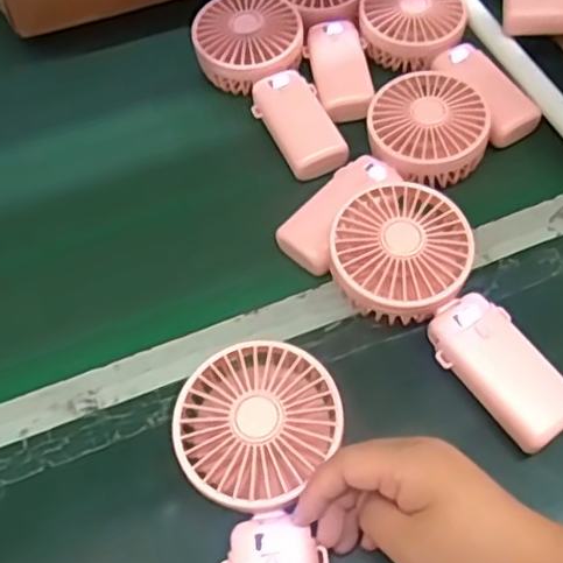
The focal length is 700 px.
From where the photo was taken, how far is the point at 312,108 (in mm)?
530

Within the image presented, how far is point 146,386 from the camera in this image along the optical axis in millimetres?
439

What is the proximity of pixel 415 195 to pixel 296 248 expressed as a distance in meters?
0.087

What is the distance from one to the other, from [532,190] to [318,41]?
0.688 feet

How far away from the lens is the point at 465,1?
576mm

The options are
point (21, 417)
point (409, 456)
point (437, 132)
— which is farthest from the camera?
point (437, 132)

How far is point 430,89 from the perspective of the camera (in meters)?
0.503

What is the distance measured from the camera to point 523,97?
52.2 cm

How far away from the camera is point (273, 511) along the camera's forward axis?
0.363 metres

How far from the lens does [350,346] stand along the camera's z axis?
0.437 m

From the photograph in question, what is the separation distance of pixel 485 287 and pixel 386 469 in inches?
6.66

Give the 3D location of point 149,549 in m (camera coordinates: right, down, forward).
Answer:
(-0.069, 0.142, 0.381)

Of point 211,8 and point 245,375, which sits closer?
point 245,375

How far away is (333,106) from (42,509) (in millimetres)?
337

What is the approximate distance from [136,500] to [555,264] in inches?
11.63

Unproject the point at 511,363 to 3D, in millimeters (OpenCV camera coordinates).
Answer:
(130, 46, 387)

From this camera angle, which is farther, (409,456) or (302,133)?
(302,133)

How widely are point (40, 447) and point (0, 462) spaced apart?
23mm

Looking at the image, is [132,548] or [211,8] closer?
[132,548]

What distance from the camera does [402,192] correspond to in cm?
43.7

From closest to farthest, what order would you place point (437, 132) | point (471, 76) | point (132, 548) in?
point (132, 548) → point (437, 132) → point (471, 76)

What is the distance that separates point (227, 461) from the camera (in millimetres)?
366

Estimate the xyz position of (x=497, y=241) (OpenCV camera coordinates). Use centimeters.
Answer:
(15.0, -2.8, 47.5)
